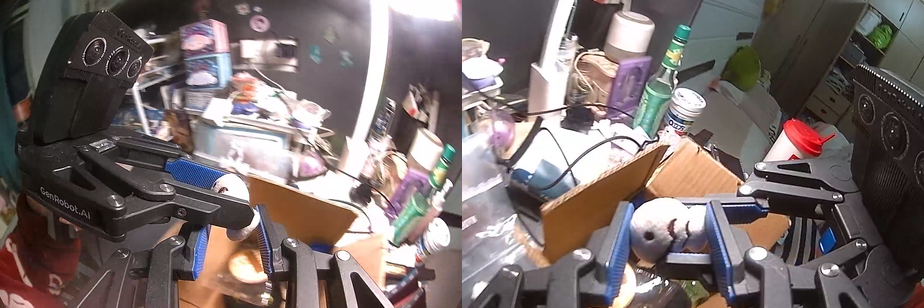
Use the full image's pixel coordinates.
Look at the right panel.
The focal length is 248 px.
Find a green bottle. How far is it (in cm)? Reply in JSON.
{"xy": [663, 80], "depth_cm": 40.9}
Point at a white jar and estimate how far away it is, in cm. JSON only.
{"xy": [630, 32], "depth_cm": 43.9}
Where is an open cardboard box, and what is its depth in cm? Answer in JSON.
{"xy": [690, 169], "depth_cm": 26.0}
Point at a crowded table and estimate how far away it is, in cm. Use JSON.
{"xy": [573, 136], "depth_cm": 32.5}
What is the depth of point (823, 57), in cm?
208.5
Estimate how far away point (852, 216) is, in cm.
11.0
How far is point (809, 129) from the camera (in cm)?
42.9
